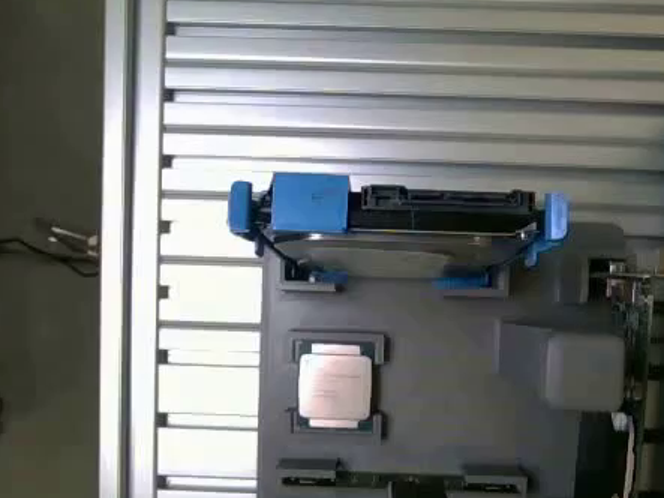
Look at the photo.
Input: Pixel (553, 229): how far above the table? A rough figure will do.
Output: Measured up from the table, pixel (553, 229) is at 0.17 meters.
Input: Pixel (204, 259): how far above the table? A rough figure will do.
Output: Relative to the table, the height of pixel (204, 259) is 0.00 meters.
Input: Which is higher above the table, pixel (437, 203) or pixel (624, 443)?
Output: Of pixel (437, 203) and pixel (624, 443), pixel (437, 203) is higher.
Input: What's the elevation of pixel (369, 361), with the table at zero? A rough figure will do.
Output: Relative to the table, the height of pixel (369, 361) is 0.02 meters.
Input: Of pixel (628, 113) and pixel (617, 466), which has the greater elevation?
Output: The one that's higher is pixel (617, 466).
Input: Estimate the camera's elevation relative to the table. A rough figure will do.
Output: The camera is 0.36 meters above the table.
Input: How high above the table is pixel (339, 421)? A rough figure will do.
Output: Relative to the table, the height of pixel (339, 421) is 0.02 meters.
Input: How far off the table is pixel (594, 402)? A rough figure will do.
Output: Relative to the table, the height of pixel (594, 402) is 0.15 meters.
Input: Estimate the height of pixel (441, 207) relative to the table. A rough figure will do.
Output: Pixel (441, 207) is 0.16 meters above the table.
